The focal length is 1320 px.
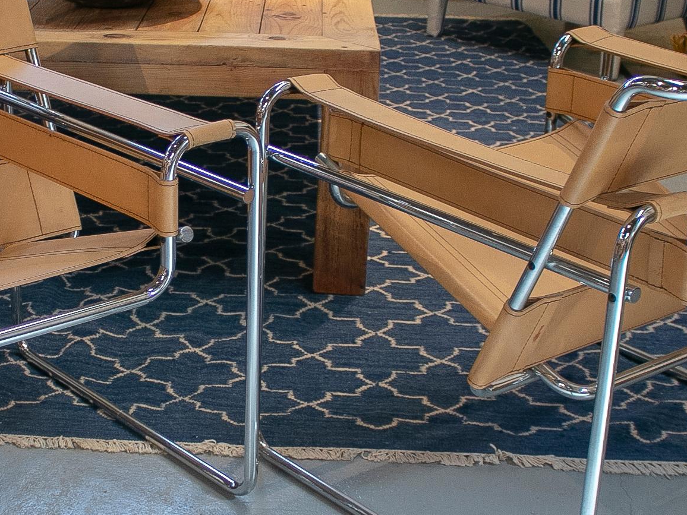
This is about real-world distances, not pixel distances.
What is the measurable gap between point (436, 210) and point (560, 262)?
21 cm

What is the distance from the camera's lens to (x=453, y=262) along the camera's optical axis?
1814mm

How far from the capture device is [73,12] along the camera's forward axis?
2.65 meters

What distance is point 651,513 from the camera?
1.96 metres

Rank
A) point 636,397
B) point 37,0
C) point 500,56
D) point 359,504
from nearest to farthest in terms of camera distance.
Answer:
point 359,504
point 636,397
point 37,0
point 500,56

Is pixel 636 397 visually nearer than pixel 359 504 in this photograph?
No

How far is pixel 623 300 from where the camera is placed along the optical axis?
1527 mm

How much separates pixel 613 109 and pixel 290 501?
0.84 meters

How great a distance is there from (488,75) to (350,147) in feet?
8.33

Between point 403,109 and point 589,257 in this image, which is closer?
point 589,257

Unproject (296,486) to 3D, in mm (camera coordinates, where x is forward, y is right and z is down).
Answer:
(1982, -71, 346)

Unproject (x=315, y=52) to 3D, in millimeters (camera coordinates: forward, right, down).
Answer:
(2412, -52, -373)

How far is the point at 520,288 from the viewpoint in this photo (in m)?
1.51

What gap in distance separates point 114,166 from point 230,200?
1412mm

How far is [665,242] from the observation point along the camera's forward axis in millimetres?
1560

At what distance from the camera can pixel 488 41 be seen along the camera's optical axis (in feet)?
15.7

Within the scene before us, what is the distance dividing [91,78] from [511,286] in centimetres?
99

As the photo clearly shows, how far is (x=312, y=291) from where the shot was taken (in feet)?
8.70

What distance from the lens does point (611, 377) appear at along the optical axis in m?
1.56

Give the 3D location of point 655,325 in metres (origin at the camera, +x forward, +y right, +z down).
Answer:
(2.60, 0.59, 0.13)

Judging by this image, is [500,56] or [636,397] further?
[500,56]

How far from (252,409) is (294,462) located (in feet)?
0.63

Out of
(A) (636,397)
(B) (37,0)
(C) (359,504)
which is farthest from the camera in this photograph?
(B) (37,0)
